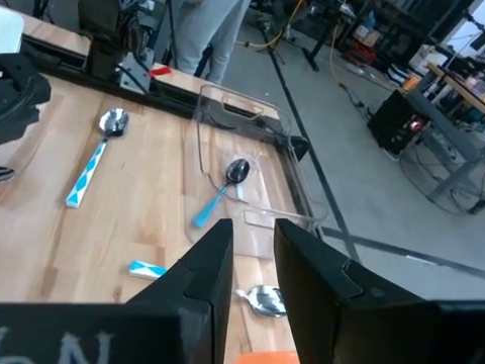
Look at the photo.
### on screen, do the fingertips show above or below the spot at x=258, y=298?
above

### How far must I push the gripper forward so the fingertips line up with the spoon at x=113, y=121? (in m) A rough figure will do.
0.40 m

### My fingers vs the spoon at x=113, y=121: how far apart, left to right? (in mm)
187 mm to the left

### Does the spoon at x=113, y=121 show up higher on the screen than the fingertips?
yes

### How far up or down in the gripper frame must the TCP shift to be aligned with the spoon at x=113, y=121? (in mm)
38 mm down

